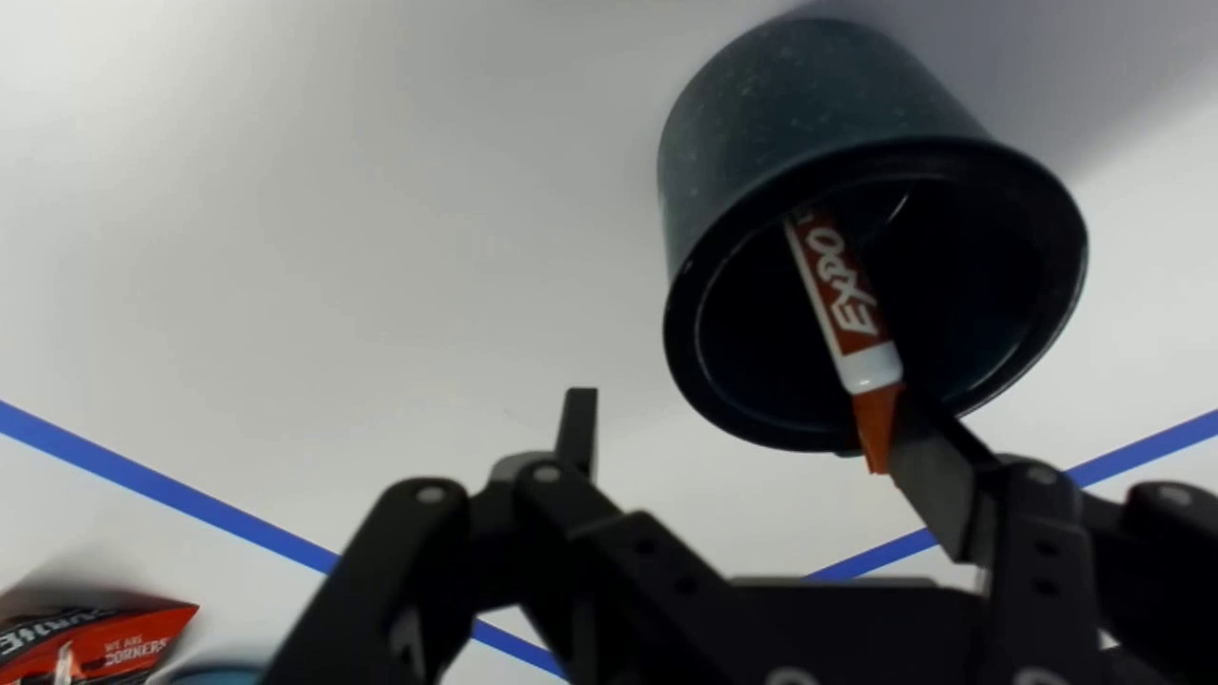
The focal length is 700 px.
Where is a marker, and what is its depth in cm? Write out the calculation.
Location: (834, 283)
Edge pixels: (828, 346), (885, 326)
Size in the image = sqrt((885 - 828)^2 + (346 - 326)^2) = 60 px
Actual size: about 1.5 cm
Depth = focal length * actual size / size in the image = 700 * 1.5 / 60 = 17.5 cm
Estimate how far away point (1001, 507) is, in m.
0.110
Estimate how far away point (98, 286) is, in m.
0.275
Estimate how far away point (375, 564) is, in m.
0.096
